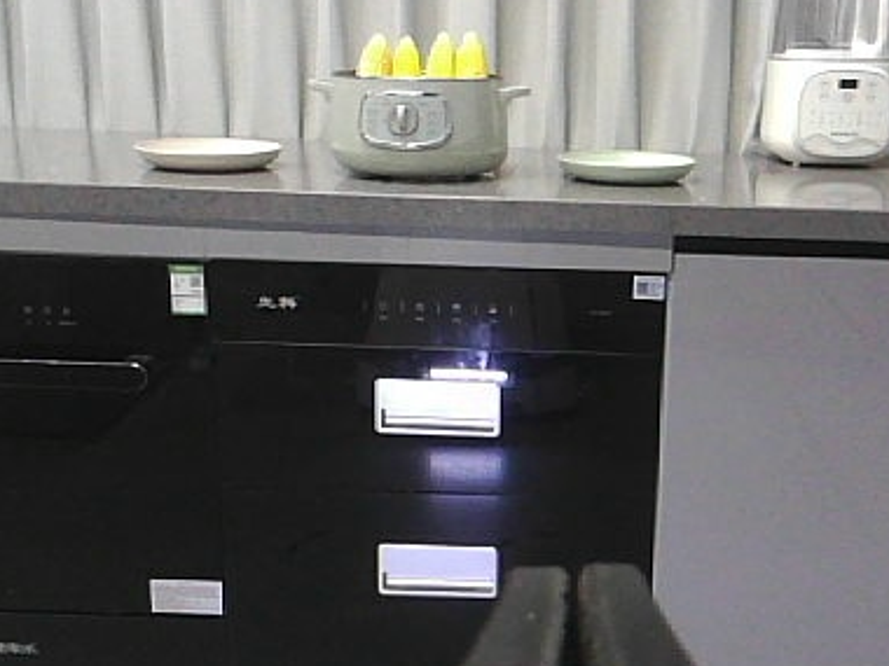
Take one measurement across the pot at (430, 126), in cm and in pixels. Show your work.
Actual size ≈ 23.4 cm
Opposite edges: (331, 122), (506, 130)
Apparent size = √((506 − 331)² + (130 − 122)²) = 175 px
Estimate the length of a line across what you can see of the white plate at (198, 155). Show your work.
Actual size ≈ 17.5 cm
Opposite edges: (141, 155), (277, 155)
Apparent size = 277 − 141 = 136 px
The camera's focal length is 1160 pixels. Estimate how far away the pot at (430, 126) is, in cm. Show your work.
Depth = focal length × actual size ÷ apparent size = 1160 × 23.4 ÷ 175 = 155.1 cm
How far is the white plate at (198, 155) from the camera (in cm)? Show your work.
Depth = focal length × actual size ÷ apparent size = 1160 × 17.5 ÷ 136 = 149.3 cm
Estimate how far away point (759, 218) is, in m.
1.437
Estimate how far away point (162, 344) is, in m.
1.503
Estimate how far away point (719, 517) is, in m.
1.560
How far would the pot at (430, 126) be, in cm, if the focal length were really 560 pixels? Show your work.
Depth = focal length × actual size ÷ apparent size = 560 × 23.4 ÷ 175 = 74.9 cm
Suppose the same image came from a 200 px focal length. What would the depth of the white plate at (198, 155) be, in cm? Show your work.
Depth = focal length × actual size ÷ apparent size = 200 × 17.5 ÷ 136 = 25.7 cm
